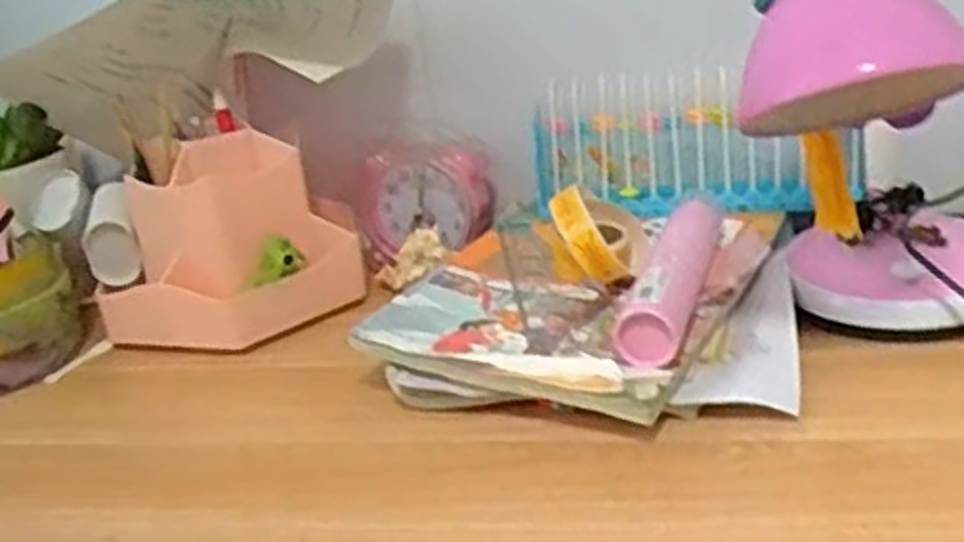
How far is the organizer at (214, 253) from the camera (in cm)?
76.4
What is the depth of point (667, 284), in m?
0.645
